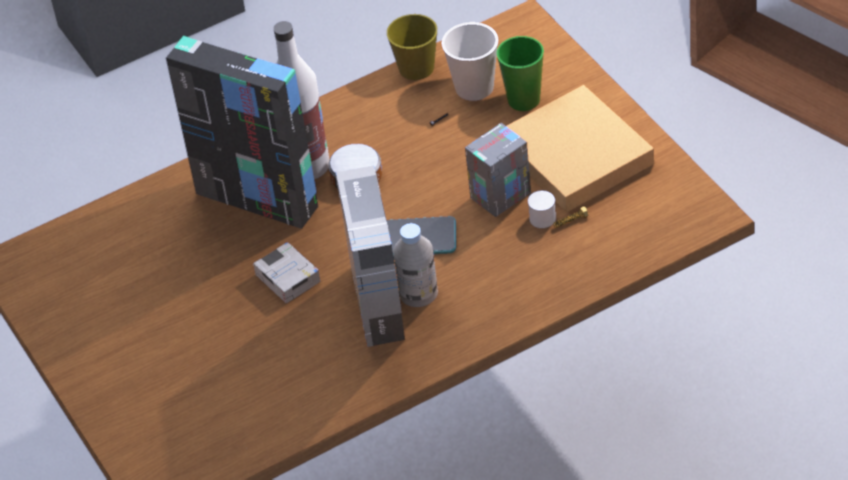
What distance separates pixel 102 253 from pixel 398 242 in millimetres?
515

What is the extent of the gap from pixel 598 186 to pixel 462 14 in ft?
4.703

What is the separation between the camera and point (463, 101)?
409.7 cm

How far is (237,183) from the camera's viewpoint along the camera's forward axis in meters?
3.924

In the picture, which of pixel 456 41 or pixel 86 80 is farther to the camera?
pixel 86 80

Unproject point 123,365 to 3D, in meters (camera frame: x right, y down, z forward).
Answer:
(-0.460, 0.192, 3.761)

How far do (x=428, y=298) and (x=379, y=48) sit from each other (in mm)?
1523

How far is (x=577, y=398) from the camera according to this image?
14.809 feet

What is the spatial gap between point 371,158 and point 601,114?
38.1 cm

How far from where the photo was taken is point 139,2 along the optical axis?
5162mm

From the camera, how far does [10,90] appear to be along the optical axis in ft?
17.162

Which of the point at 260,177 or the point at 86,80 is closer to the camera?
the point at 260,177

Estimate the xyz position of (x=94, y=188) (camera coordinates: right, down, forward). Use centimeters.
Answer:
(-67.2, -10.5, 500.4)

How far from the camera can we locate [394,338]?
3739mm

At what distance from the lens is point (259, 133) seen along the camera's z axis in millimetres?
3802

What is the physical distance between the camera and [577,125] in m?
3.982

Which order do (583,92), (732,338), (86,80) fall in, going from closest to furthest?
(583,92) → (732,338) → (86,80)
